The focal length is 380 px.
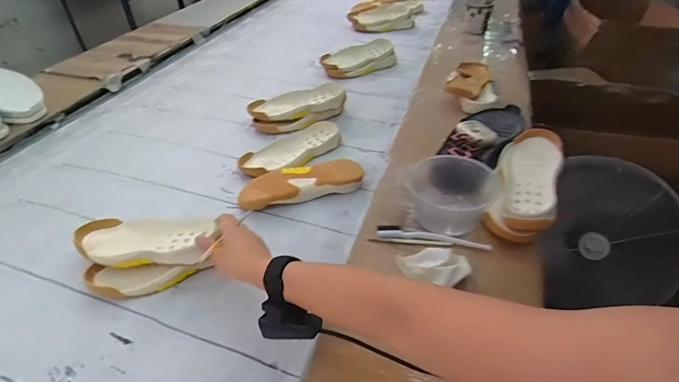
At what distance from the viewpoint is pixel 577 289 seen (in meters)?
1.086

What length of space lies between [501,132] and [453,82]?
0.243 meters

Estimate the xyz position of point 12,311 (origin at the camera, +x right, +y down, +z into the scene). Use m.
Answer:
(-0.470, 0.173, 0.549)

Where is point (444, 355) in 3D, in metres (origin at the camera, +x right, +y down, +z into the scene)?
(0.083, 0.130, 0.304)

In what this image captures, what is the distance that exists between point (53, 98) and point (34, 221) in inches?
18.61

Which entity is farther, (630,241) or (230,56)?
(230,56)

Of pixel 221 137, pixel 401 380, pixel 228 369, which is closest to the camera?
pixel 401 380

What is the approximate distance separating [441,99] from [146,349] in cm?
77.5

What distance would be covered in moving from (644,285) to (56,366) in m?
1.334

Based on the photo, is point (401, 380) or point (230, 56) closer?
point (401, 380)

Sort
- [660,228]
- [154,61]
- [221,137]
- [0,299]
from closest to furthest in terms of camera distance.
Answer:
[0,299] → [221,137] → [660,228] → [154,61]

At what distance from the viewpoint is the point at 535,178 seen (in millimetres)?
636

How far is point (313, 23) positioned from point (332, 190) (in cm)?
111.3

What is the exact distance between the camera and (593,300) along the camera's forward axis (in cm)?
106.8

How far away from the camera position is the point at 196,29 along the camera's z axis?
54.20 inches

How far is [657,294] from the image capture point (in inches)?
41.63

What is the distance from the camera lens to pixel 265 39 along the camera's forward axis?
4.668 feet

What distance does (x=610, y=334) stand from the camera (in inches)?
9.01

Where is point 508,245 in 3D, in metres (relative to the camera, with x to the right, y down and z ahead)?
(0.256, 0.082, 0.577)

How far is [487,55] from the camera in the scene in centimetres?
126.0

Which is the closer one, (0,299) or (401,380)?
(401,380)

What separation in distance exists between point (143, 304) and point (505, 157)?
0.646 m

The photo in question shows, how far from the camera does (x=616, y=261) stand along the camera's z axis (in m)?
1.055
